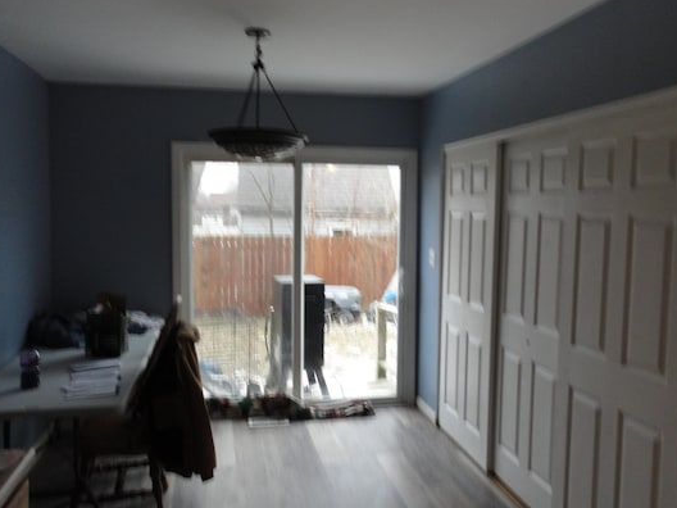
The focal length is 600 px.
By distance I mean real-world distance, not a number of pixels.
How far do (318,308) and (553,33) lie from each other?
2795mm

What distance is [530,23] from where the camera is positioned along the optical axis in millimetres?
2775

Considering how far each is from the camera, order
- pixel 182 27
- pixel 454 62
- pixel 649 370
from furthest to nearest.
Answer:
pixel 454 62 → pixel 182 27 → pixel 649 370

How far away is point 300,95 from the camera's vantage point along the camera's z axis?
15.2ft

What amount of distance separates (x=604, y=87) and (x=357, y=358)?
3.15m

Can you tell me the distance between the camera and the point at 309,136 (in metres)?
4.65

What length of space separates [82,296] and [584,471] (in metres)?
3.51

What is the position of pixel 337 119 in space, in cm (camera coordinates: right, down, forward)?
(0, -106, 470)

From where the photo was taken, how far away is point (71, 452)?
396cm

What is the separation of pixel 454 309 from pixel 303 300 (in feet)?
4.22

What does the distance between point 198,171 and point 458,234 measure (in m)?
2.05

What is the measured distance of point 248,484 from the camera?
3.56 metres

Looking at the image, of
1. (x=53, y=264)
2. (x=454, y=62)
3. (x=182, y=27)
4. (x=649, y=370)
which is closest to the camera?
(x=649, y=370)

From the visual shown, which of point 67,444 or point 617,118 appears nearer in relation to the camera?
point 617,118

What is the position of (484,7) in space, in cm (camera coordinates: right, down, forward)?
(63, -107, 255)

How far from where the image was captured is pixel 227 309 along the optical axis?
475cm

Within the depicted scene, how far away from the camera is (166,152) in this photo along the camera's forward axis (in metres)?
4.49

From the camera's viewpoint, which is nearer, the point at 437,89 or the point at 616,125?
the point at 616,125

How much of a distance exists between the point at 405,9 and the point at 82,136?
2794 millimetres

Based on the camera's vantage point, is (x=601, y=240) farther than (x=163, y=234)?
No

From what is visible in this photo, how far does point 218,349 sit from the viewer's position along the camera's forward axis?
4775 mm

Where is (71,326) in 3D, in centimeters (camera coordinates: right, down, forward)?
(-172, 47, 392)

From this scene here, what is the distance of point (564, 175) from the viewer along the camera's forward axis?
2.84m
